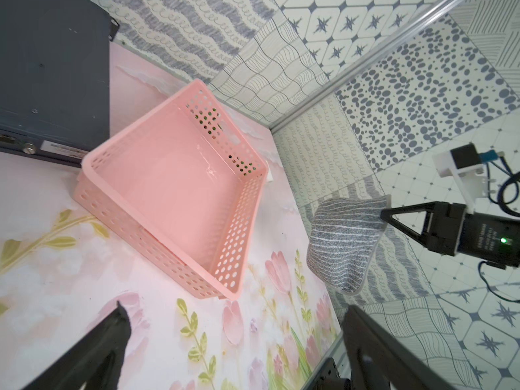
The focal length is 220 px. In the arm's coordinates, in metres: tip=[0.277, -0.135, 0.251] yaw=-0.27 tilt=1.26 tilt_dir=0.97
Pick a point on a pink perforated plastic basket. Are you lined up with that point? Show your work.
Pink perforated plastic basket: at (171, 184)
Where the gripper would land, going straight down: (71, 352)
Offset right in the image ≈ 0.064 m
Offset up in the image ≈ 0.246 m
Image right, in the arm's axes = (cos(yaw), sin(yaw)) = (cos(-0.27), sin(-0.27)) = (0.964, -0.267)
Image up, in the arm's axes = (-sin(yaw), cos(yaw)) = (0.267, 0.964)
Move = offset right · image right + offset up · image up = 0.064 · (0.964, -0.267) + 0.246 · (0.267, 0.964) = (0.127, 0.220) m
Target = tip + move = (0.277, -0.135) + (0.127, 0.220) = (0.404, 0.085) m
Distance to move = √(0.127² + 0.220²) = 0.254 m
Lined up (within 0.02 m)? 0.254 ≥ 0.02, so no
